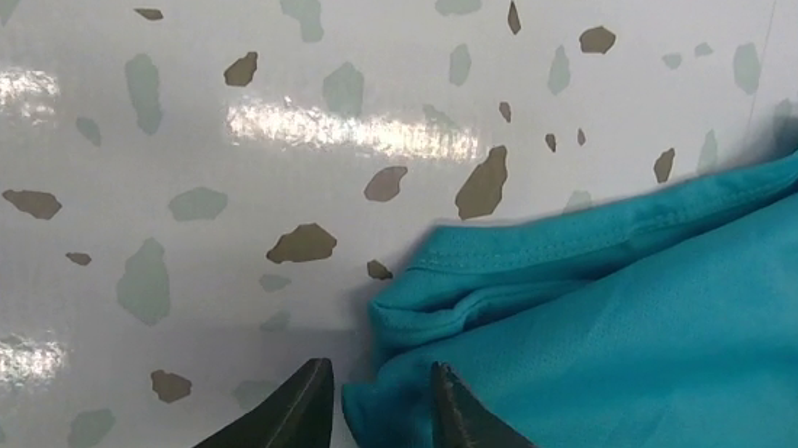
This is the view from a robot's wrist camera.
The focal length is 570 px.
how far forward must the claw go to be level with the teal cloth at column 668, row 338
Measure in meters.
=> 0.023
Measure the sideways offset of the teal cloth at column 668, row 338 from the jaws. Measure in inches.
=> right 3.5
